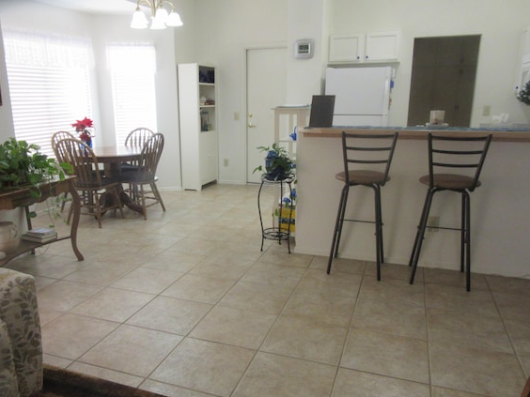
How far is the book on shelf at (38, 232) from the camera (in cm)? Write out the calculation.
Endpoints: (23, 234), (56, 232)
True span ≈ 27.0 cm
Span in pixels = sqrt((56 - 23)^2 + (234 - 232)^2) = 33 px
Focal length ≈ 450 px
Depth = focal length * true span / span in pixels = 450 * 27.0 / 33 = 368.2 cm
